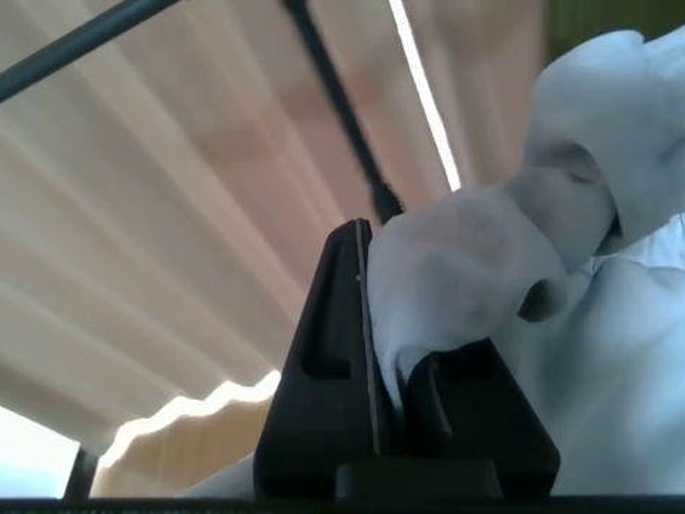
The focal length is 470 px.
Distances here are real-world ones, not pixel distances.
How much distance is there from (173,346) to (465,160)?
815mm

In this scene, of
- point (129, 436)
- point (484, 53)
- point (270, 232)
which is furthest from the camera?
point (129, 436)

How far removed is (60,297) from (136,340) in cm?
20.5

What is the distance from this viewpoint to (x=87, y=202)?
78.8 cm

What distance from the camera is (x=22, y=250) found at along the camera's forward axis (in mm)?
863

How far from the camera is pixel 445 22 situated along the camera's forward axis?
1.993 feet

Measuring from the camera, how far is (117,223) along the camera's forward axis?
2.719 ft

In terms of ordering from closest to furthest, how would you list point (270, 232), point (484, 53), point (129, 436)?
point (484, 53) → point (270, 232) → point (129, 436)

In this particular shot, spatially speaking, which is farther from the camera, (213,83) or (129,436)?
(129,436)

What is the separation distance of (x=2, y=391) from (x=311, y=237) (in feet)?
3.28

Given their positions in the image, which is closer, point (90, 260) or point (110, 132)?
point (110, 132)

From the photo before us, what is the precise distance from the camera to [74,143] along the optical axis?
706 millimetres

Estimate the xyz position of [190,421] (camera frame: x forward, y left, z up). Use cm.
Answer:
(147.0, 48.3, -52.4)

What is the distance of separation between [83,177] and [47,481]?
1.13m

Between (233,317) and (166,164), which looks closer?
(166,164)

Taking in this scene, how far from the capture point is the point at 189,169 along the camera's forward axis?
756 millimetres

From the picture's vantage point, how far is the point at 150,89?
65.0 centimetres

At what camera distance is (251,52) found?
62.1cm

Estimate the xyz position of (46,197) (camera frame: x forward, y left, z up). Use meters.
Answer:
(0.773, 0.496, 0.099)

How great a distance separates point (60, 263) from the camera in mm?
895

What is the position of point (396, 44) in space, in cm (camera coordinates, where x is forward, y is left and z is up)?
(62.2, -7.2, 28.5)

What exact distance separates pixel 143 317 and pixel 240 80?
629mm

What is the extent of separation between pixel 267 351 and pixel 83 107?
0.72 meters
